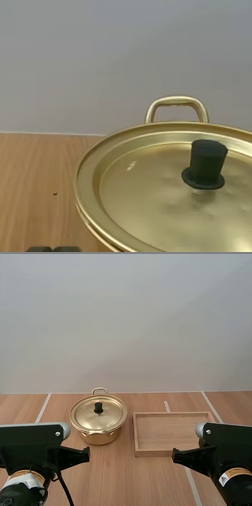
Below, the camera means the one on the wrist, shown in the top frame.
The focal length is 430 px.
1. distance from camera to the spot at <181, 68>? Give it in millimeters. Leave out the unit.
453
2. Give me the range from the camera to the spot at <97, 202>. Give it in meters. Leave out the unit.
0.256
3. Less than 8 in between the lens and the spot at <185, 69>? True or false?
False.
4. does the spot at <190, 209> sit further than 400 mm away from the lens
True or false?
False.
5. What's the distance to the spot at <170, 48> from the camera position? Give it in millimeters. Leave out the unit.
442
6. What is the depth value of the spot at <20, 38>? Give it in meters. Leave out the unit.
0.432
